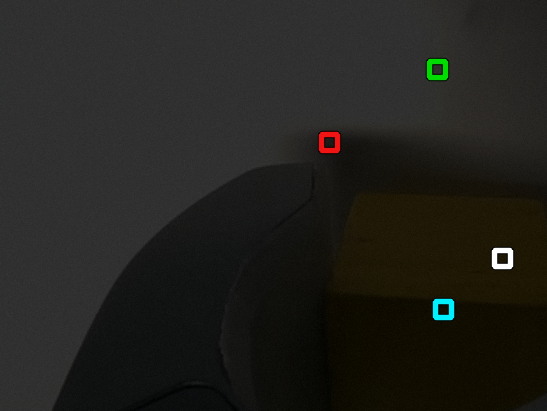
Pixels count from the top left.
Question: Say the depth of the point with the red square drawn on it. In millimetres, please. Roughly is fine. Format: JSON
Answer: {"estimate_mm": 159}

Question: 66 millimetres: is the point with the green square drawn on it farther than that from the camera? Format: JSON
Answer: {"estimate": true}

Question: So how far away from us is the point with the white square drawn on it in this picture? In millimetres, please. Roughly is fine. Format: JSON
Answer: {"estimate_mm": 116}

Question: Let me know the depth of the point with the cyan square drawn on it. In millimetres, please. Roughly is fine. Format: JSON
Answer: {"estimate_mm": 108}

